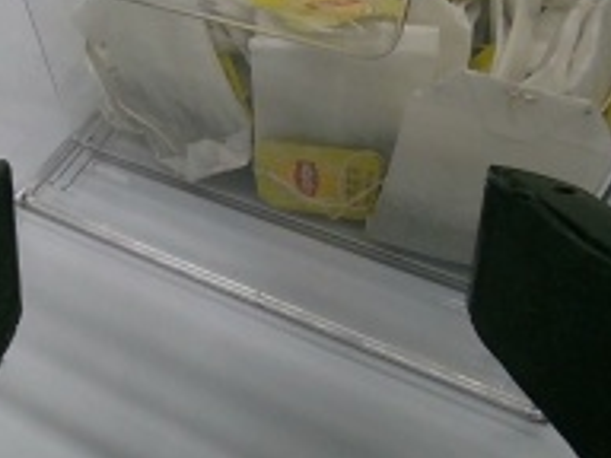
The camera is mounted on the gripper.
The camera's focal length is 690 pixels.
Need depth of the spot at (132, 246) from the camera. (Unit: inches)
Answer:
Roughly 8 in from the viewpoint.
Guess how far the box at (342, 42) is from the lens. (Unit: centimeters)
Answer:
I'd estimate 14 cm.
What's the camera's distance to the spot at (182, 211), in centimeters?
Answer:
The depth is 20 cm.
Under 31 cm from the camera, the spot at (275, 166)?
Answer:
yes
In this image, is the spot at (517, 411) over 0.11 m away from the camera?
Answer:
yes
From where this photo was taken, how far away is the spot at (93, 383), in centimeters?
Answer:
That's 17 cm.
